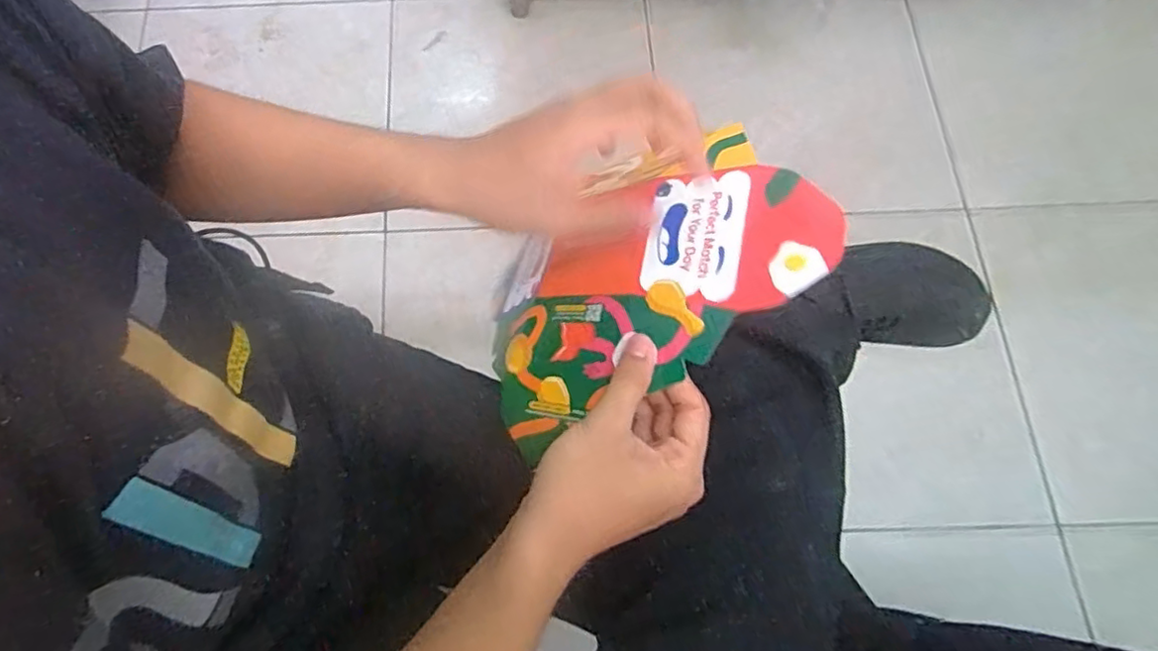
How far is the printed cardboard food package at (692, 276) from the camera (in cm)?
42.1
